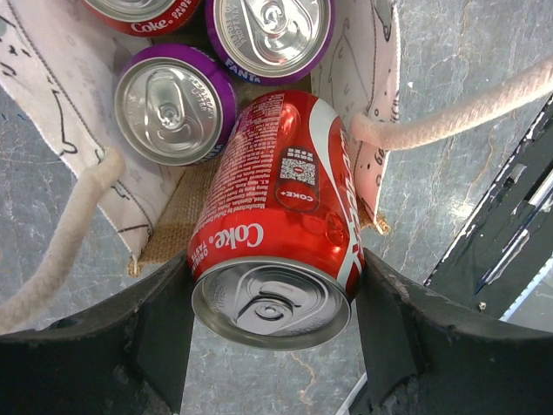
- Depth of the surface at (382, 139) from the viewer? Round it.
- Somewhere near 0.13 m.
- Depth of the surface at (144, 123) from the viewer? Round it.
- Somewhere near 0.17 m.
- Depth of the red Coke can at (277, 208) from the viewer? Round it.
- Somewhere near 0.10 m.
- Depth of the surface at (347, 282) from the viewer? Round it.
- Somewhere near 0.11 m.
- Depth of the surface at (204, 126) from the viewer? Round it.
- Somewhere near 0.17 m.
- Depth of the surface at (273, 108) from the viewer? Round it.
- Somewhere near 0.15 m.
